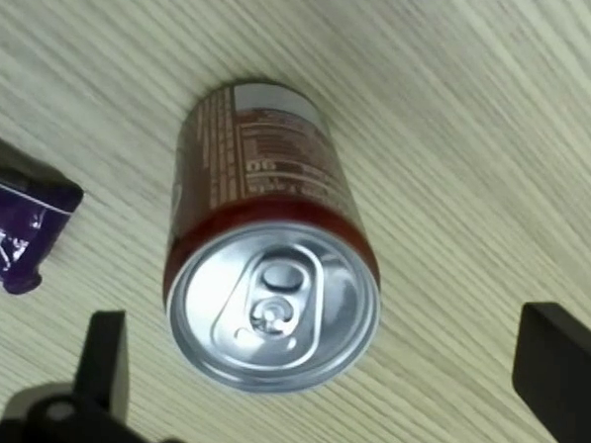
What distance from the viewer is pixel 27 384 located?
12.23 inches

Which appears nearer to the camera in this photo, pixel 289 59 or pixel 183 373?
pixel 289 59

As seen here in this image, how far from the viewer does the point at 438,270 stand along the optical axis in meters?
0.306

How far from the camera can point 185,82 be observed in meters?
0.258

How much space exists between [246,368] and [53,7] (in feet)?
0.465

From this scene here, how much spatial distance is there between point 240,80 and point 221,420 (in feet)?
0.524

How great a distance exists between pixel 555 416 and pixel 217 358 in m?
0.079

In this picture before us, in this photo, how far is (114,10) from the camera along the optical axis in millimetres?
244

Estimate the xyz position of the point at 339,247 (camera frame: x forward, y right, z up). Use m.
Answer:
(0.177, 0.010, -0.006)

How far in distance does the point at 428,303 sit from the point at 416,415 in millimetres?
64

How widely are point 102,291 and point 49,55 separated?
9.8 centimetres

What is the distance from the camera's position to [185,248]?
7.04 inches

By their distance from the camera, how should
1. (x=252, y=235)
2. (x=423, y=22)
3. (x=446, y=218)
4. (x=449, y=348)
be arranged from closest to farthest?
(x=252, y=235)
(x=423, y=22)
(x=446, y=218)
(x=449, y=348)

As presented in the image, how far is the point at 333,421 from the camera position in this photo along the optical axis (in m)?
0.340

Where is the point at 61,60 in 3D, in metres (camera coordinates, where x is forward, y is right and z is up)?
(0.249, -0.082, 0.057)

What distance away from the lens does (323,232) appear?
17.5 centimetres

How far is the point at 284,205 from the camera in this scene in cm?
17.9

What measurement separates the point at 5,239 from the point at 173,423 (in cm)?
12.7

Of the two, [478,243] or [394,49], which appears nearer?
[394,49]

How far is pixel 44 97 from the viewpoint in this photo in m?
0.254

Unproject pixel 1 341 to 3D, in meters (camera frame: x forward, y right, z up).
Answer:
(0.299, -0.128, -0.052)

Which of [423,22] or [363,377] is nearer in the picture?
[423,22]

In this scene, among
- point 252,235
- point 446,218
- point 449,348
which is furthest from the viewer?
point 449,348
